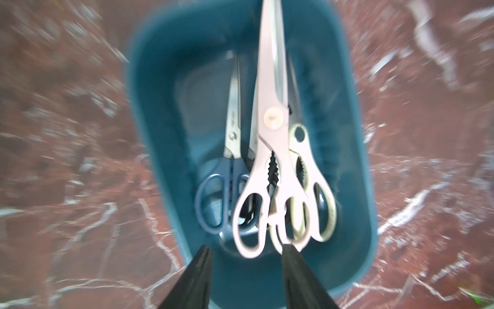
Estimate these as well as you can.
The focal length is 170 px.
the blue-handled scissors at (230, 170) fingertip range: 9 cm
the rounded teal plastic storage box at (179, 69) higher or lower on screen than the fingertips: higher
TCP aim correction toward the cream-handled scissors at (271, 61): right by 2 cm, up by 9 cm
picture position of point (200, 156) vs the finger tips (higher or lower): higher
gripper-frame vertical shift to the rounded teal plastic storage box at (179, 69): up by 8 cm
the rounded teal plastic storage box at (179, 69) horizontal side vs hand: left
